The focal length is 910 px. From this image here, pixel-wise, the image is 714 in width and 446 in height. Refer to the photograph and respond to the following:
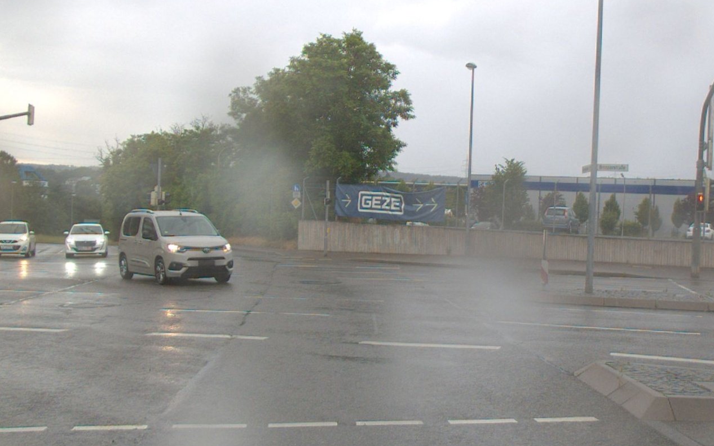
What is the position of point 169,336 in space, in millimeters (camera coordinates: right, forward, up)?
(-2471, 12159, -1426)

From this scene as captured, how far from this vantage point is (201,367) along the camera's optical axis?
9850 millimetres

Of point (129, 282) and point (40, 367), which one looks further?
point (129, 282)

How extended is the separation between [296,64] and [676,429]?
4422cm

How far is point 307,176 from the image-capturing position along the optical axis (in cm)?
5344

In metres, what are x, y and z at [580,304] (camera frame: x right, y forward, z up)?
(4.45, 17.96, -1.55)

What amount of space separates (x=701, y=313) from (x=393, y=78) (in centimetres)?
3556

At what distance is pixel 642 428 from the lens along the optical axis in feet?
22.6

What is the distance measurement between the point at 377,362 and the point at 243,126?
57365 millimetres

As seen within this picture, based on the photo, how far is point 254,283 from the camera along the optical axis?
894 inches

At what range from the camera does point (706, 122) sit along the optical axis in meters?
30.7

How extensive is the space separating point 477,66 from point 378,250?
975 cm

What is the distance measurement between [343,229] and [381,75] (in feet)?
41.1

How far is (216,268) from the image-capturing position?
23.3 meters

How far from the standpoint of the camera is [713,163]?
31892 mm

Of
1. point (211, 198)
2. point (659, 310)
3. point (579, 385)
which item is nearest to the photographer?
point (579, 385)

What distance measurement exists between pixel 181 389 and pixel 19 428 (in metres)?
1.80

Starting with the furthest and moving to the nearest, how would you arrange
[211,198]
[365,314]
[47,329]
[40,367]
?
[211,198] → [365,314] → [47,329] → [40,367]

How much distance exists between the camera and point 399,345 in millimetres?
11499

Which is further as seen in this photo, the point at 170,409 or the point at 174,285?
the point at 174,285

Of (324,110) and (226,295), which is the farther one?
(324,110)

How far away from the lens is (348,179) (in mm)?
49801

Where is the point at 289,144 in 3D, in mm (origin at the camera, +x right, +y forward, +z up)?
(-4035, 55016, 4514)
